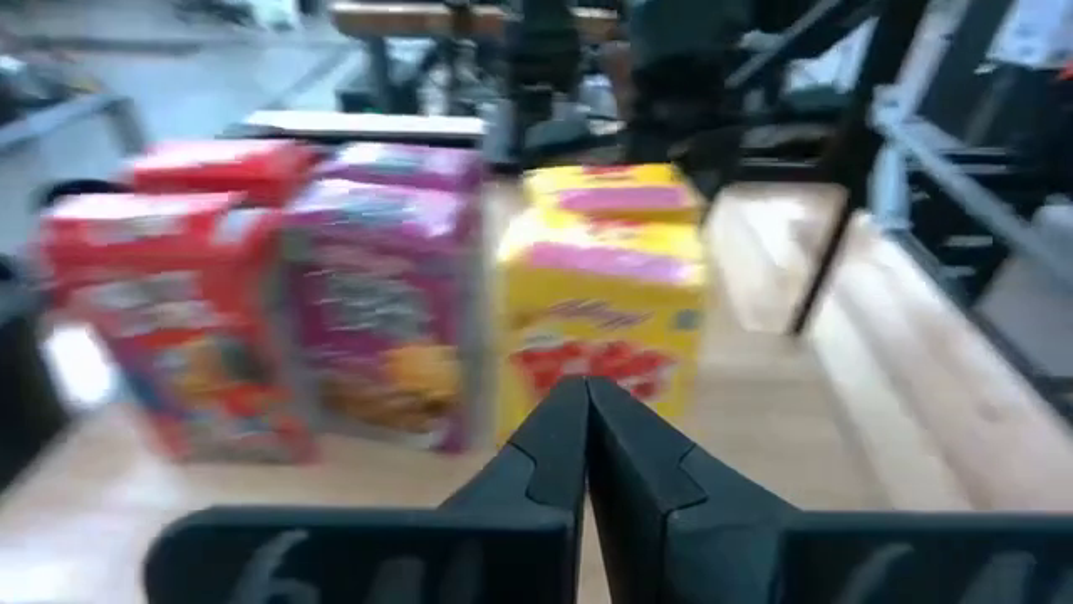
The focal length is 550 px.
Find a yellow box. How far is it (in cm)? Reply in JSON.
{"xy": [601, 277], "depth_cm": 18.8}
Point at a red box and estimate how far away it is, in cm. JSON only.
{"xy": [161, 260], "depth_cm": 19.5}
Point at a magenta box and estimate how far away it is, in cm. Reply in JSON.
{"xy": [378, 245], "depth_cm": 20.2}
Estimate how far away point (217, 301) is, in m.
0.20
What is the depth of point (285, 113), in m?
0.75
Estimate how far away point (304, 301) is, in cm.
22.9
